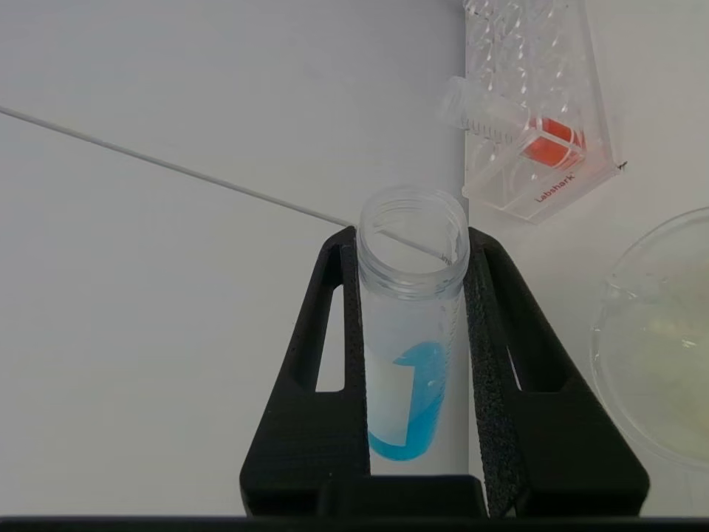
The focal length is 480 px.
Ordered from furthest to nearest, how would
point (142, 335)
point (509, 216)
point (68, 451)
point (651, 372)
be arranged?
point (509, 216) → point (142, 335) → point (68, 451) → point (651, 372)

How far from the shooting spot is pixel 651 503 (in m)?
0.252

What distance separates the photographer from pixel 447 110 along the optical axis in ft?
1.065

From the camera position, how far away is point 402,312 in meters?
0.124

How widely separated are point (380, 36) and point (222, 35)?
19.6 cm

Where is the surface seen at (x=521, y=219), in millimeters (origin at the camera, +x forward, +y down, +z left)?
(412, -41, -147)

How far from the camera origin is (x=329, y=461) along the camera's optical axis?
0.223 ft

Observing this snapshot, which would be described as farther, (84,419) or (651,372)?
(84,419)

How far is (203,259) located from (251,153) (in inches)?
4.63

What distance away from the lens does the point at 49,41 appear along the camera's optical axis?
413 mm

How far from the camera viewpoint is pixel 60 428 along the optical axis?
31.2cm

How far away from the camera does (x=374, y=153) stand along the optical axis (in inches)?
19.91

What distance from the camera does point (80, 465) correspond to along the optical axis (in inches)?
12.05

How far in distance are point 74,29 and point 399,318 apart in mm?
454

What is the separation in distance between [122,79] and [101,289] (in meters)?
0.196

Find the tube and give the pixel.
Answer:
(411,325)

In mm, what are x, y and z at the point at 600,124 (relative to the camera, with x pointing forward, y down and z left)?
(342, -104, -181)

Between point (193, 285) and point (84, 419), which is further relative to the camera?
point (193, 285)
